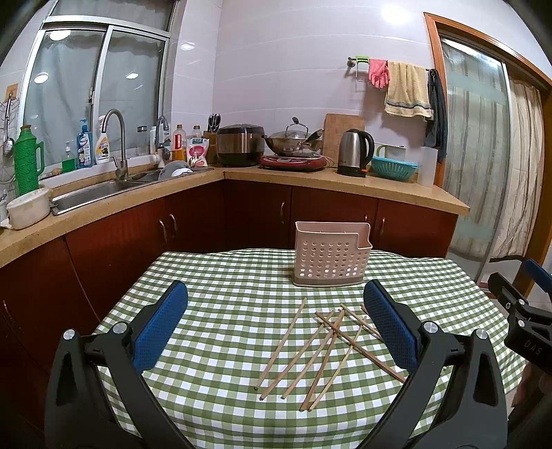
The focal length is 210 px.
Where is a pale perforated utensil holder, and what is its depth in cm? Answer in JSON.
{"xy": [332, 253], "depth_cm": 46.4}
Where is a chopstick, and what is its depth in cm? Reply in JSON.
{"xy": [275, 354], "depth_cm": 31.2}
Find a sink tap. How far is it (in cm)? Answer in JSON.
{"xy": [121, 173], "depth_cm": 85.9}
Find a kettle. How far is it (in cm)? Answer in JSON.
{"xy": [355, 155], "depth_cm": 93.1}
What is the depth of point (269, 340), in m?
0.34
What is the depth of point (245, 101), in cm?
142.4
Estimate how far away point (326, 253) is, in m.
0.47
